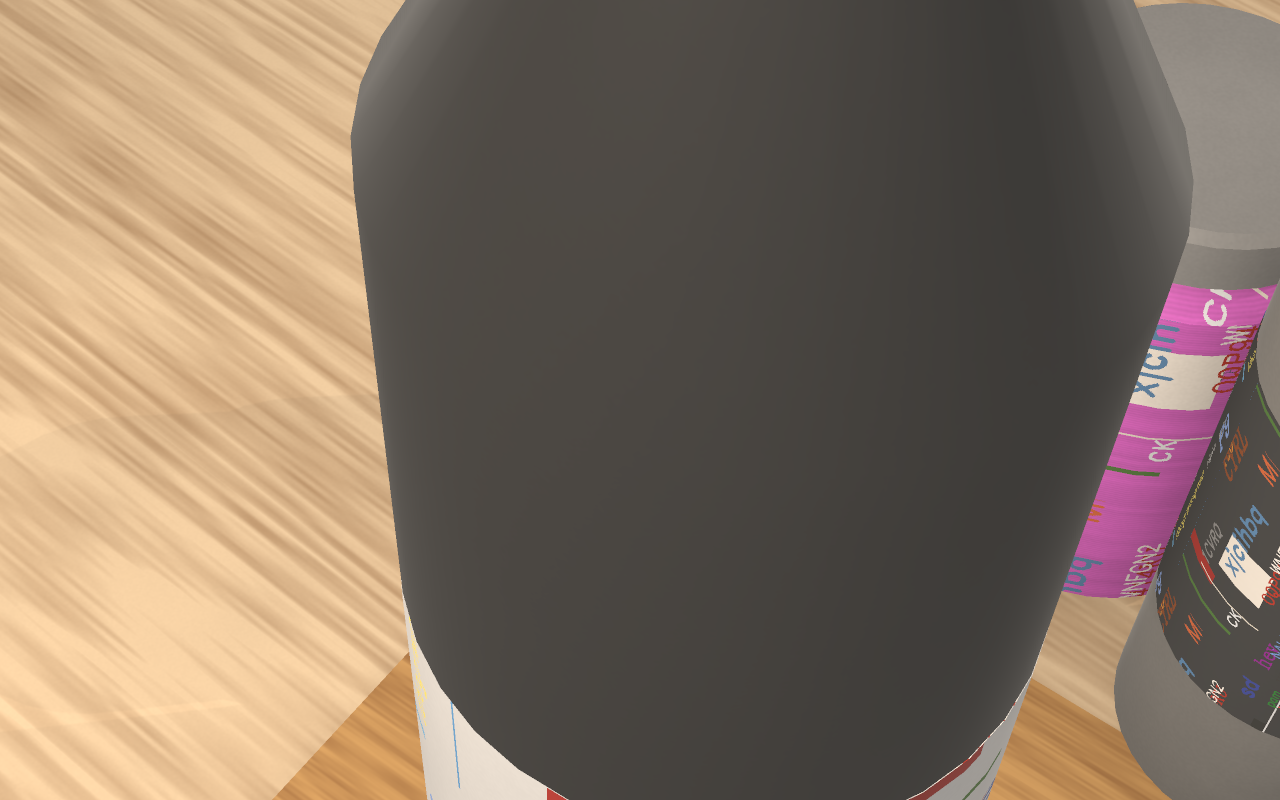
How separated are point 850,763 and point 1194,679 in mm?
179

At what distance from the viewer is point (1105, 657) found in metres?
0.450

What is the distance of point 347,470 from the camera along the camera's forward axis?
47.4 centimetres

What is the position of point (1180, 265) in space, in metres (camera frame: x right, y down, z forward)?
(0.097, -0.024, 0.370)

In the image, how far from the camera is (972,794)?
0.904 ft

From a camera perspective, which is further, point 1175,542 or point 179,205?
point 179,205

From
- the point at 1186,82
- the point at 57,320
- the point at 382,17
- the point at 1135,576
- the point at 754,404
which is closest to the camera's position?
the point at 754,404

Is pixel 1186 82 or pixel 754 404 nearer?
pixel 754 404

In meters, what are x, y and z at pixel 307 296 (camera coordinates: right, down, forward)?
(-0.082, -0.025, 0.505)

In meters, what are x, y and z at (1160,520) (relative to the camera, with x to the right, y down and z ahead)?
(0.108, 0.025, 0.428)

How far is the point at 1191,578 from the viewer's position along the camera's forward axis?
1.270ft

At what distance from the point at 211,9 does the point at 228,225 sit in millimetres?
80

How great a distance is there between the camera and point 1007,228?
18.5 cm

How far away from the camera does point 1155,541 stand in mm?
435

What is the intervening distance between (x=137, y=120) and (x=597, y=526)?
370 millimetres

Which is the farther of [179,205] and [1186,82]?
[179,205]

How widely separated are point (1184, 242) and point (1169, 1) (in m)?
0.394

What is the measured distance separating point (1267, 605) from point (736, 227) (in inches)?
8.65

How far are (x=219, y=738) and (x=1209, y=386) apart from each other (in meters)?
0.214

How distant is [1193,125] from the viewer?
38.0 cm

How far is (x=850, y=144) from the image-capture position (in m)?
0.177

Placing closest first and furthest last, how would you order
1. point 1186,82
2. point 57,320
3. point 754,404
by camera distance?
1. point 754,404
2. point 1186,82
3. point 57,320

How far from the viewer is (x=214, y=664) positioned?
443 mm
